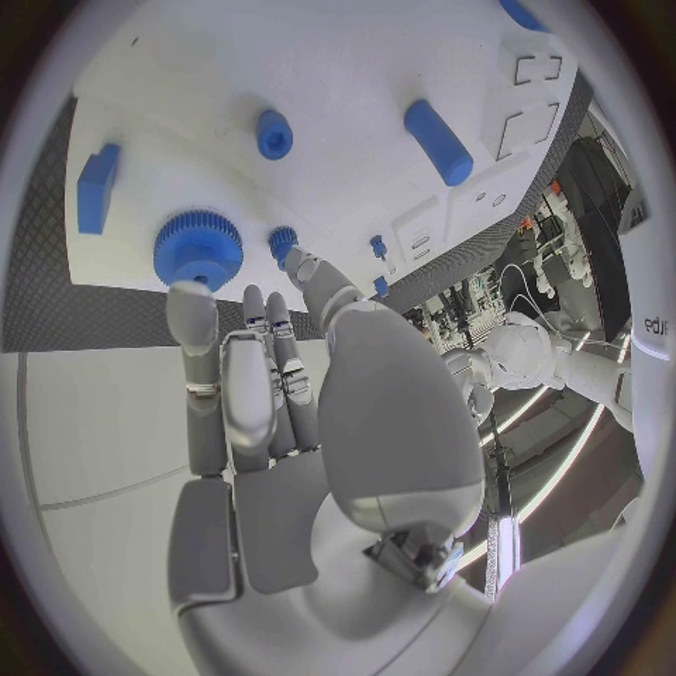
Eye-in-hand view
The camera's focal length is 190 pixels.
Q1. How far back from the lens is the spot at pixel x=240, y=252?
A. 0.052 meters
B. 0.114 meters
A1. B

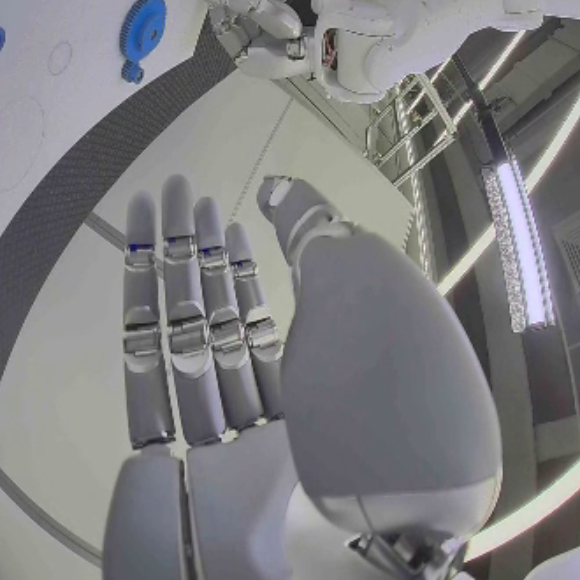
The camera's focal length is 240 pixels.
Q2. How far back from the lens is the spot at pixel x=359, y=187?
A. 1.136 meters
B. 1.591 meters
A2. A

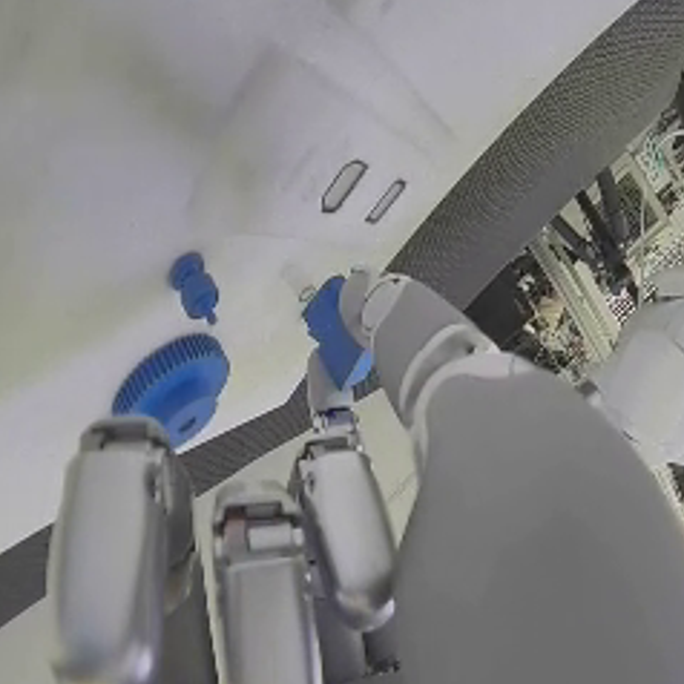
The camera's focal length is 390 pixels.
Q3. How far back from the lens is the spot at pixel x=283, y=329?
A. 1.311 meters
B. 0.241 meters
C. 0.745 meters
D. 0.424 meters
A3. B

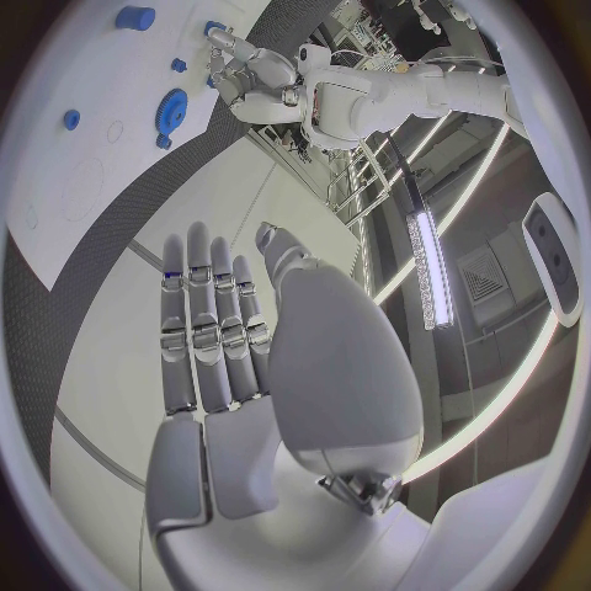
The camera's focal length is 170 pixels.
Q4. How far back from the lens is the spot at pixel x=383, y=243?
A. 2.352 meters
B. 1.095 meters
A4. A

